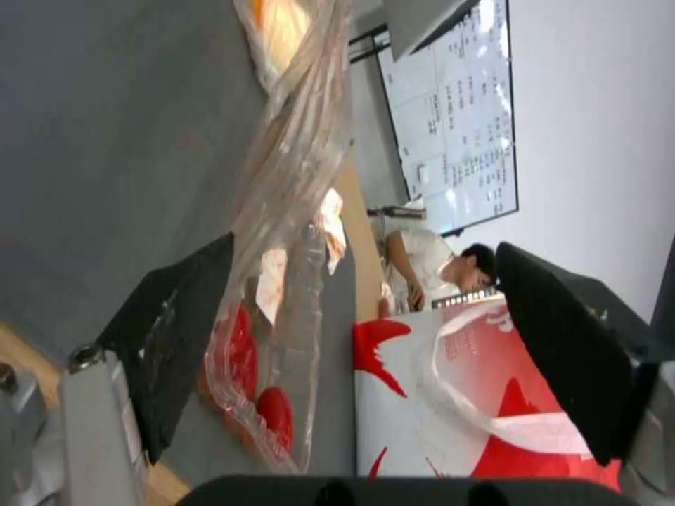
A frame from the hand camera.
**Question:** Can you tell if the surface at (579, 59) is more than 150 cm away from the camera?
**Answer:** Yep

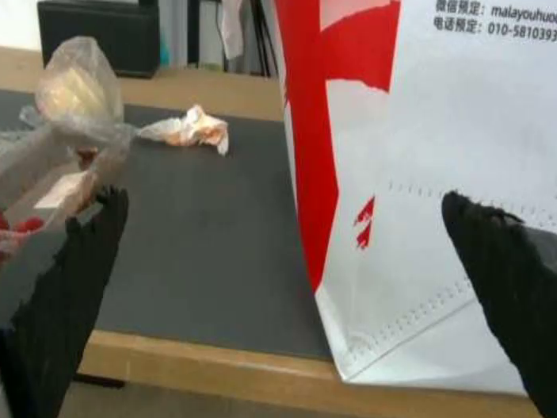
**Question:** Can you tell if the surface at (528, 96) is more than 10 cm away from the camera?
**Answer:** Yep

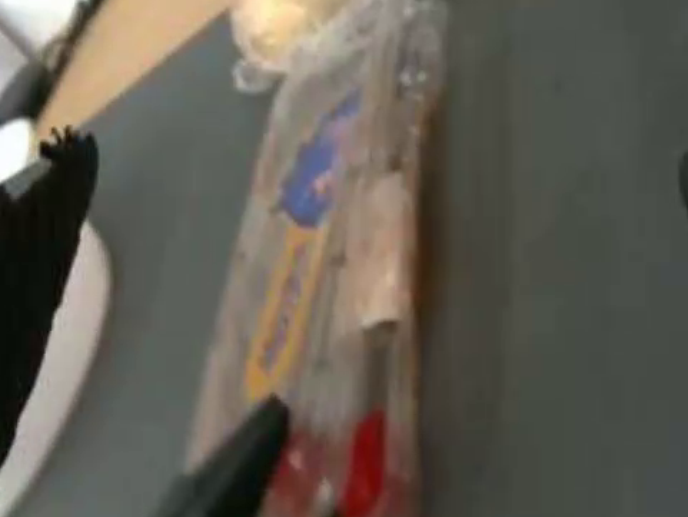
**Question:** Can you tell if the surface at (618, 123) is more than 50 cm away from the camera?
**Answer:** Nope

